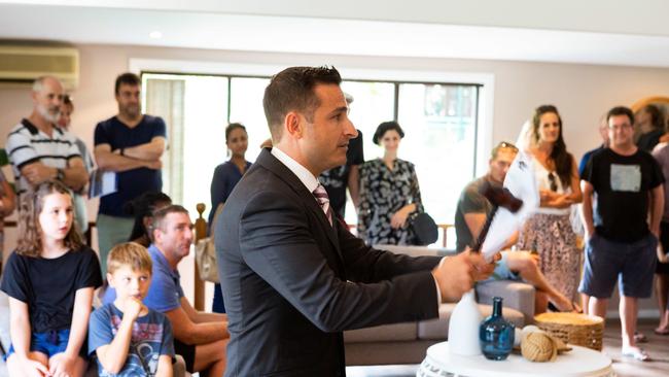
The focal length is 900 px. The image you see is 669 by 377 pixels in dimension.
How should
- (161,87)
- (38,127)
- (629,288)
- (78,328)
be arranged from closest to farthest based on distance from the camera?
(78,328) → (38,127) → (629,288) → (161,87)

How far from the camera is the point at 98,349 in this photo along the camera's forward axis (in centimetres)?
310

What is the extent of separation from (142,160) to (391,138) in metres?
1.56

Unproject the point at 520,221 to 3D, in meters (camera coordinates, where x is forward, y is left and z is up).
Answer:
(1.70, -0.35, -0.06)

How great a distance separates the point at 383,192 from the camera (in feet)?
18.3

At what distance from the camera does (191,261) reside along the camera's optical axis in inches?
271

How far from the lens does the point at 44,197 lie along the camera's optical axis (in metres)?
3.34

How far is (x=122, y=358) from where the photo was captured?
3.02 metres

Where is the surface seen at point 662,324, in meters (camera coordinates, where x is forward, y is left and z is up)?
(6.65, -2.42, -1.00)

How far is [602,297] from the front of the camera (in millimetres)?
5562

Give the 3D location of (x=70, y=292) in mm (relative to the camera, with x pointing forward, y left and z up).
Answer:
(3279, 960, -376)

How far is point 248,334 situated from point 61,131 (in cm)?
333

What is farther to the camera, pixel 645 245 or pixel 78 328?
pixel 645 245

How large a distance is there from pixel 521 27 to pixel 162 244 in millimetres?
2759

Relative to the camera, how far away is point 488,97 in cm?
739

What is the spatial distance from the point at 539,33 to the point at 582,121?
2.13 meters

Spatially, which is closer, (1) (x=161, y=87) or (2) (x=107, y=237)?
(2) (x=107, y=237)

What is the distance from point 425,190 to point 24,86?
10.8 feet

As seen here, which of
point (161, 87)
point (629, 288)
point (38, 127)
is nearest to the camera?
point (38, 127)

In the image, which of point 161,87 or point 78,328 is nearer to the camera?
point 78,328

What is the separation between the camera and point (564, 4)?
210 inches

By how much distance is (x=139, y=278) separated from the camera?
10.3 feet

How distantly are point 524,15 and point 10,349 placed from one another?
11.4ft
